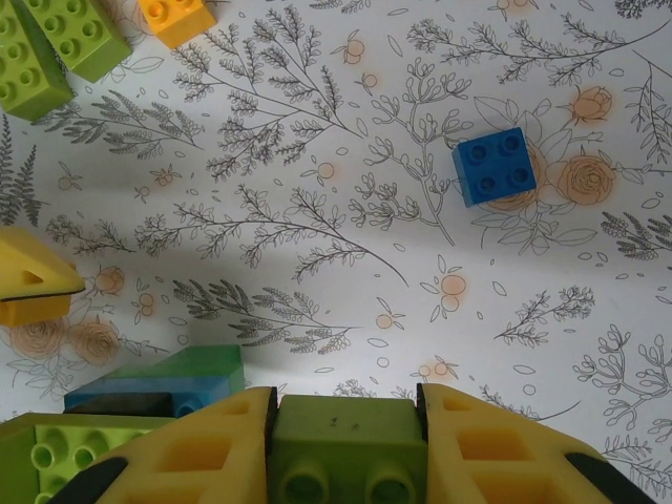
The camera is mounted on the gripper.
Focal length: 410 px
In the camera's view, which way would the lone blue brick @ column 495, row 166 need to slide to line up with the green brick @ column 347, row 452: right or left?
left
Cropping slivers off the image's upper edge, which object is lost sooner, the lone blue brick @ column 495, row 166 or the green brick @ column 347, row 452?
the lone blue brick
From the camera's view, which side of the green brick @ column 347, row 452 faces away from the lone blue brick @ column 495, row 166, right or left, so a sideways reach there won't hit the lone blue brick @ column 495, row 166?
left
